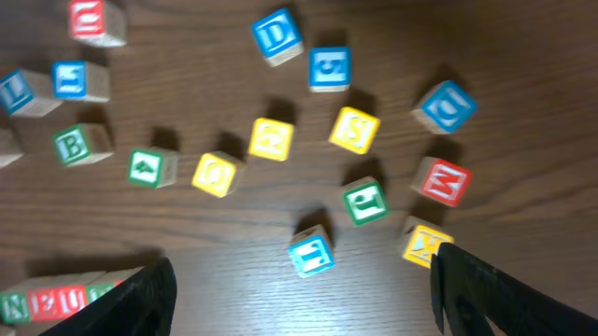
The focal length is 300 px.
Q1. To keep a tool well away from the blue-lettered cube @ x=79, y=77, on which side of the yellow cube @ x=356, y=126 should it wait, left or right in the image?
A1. Right

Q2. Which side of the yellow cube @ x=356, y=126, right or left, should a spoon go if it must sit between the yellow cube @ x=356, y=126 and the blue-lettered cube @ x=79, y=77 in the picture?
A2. Left

